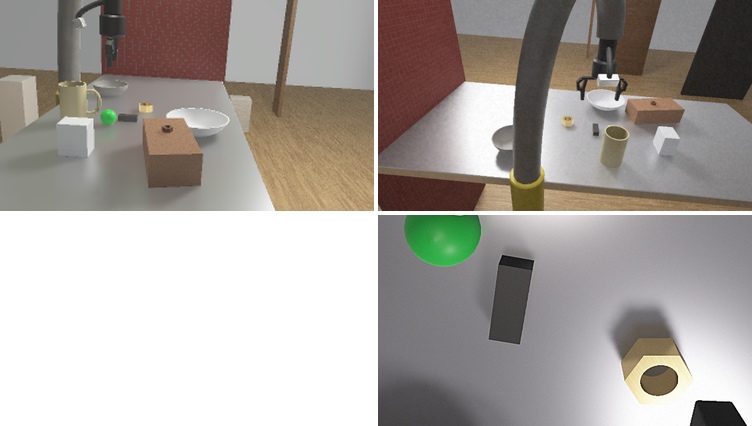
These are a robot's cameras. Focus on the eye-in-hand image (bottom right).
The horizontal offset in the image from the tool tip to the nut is 8.2cm to the right.
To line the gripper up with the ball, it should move 4.7cm to the left and 0.9cm up.
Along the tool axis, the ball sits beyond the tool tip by 11.4cm.
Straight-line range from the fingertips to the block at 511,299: 14.4cm.
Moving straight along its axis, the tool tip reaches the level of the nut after 14.2cm.
